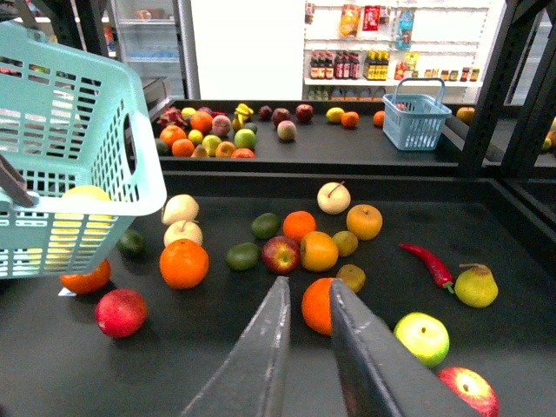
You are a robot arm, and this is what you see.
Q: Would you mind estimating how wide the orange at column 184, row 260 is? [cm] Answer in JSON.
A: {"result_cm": 9.3}
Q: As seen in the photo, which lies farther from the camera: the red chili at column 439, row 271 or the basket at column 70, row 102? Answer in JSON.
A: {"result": "red chili"}
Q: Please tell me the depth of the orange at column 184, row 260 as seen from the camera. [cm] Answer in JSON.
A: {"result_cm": 64.9}
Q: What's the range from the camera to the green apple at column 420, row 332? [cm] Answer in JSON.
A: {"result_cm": 53.1}
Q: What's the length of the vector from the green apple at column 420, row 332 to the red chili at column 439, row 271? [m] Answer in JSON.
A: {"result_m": 0.212}
